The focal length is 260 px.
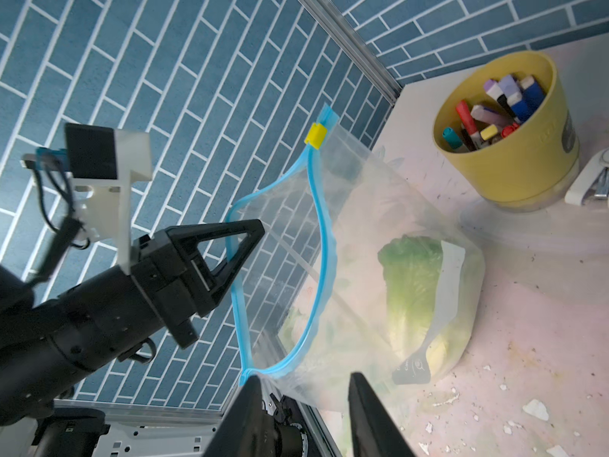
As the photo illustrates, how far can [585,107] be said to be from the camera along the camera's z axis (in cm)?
35.1

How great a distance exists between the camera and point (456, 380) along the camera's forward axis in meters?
0.342

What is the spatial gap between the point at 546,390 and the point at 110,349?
41.1 centimetres

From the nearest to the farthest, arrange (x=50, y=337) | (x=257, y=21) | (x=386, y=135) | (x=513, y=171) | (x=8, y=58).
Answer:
1. (x=50, y=337)
2. (x=513, y=171)
3. (x=8, y=58)
4. (x=257, y=21)
5. (x=386, y=135)

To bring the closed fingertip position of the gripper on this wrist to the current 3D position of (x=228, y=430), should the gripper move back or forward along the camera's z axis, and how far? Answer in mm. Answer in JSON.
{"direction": "back", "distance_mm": 27}

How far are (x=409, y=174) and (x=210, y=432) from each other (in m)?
0.581

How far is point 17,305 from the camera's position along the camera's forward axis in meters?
0.130

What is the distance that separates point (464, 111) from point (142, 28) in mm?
554

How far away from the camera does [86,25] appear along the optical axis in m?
0.439

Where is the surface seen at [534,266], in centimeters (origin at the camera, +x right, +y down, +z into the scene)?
(28.8, 4.5, 32.7)

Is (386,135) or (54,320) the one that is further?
(386,135)

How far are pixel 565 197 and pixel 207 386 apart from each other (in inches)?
33.77

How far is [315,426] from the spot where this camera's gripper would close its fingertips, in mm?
485

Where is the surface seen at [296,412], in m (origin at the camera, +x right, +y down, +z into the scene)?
(-0.016, 0.344, 0.504)

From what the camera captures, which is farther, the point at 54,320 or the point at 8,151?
the point at 8,151

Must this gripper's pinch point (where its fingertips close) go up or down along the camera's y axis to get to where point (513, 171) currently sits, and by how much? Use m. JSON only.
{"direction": "up", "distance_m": 0.111}

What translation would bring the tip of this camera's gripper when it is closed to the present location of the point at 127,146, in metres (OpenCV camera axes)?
(-0.108, -0.101, 0.064)

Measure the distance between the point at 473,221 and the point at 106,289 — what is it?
463mm

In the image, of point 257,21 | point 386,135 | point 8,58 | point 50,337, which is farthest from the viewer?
point 386,135

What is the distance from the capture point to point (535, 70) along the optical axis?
280 mm

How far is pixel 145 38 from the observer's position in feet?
1.567

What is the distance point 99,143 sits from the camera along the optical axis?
0.150 metres

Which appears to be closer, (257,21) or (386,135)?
(257,21)

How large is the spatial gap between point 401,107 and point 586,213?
44.9 centimetres

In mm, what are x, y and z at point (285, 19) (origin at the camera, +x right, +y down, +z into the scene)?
(-41, -423, 573)

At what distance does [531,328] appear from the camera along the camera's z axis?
30.5 centimetres

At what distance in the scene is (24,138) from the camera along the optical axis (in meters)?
0.438
